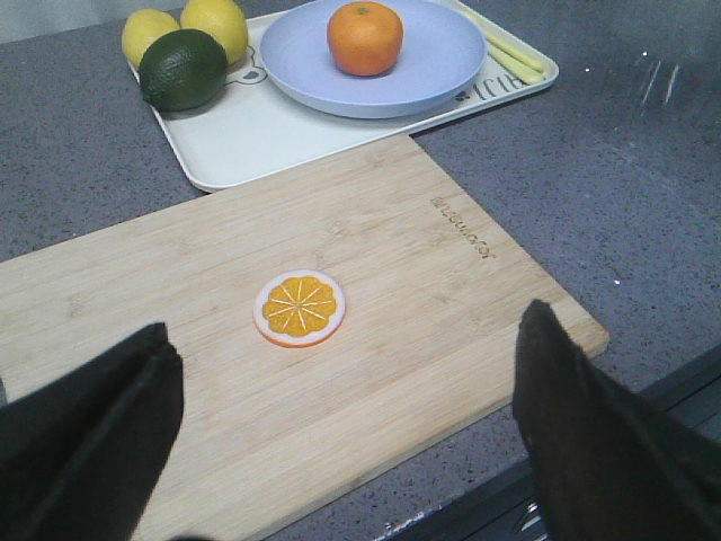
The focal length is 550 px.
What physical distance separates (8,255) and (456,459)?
339mm

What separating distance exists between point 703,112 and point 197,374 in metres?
0.492

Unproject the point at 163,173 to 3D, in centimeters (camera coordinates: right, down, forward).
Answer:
(-16.5, -6.1, 46.5)

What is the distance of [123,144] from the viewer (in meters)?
0.493

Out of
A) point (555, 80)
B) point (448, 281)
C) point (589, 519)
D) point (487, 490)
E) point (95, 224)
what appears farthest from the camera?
point (555, 80)

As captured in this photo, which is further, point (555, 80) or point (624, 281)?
point (555, 80)

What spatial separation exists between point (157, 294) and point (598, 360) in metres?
0.278

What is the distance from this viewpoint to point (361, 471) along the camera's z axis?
0.922 feet

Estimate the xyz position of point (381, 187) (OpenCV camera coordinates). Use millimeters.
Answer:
(16, -45, 430)

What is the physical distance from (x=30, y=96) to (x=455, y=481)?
52.9cm

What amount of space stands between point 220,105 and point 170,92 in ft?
0.179

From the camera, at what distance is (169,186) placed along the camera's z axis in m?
0.452

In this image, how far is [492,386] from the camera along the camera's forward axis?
0.313 metres

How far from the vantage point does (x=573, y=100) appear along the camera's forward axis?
529 millimetres

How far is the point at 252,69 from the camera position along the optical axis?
582mm

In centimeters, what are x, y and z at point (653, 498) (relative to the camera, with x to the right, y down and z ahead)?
(3.7, 3.2, 7.0)

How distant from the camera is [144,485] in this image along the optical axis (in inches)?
3.71

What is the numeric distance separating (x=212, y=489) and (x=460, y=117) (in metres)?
0.378

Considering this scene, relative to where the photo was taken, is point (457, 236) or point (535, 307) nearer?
point (535, 307)

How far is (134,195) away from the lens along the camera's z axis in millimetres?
446

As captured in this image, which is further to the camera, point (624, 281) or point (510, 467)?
point (624, 281)

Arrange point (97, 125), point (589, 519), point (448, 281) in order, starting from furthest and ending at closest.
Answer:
1. point (97, 125)
2. point (448, 281)
3. point (589, 519)

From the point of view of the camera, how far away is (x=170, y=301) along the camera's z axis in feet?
1.158
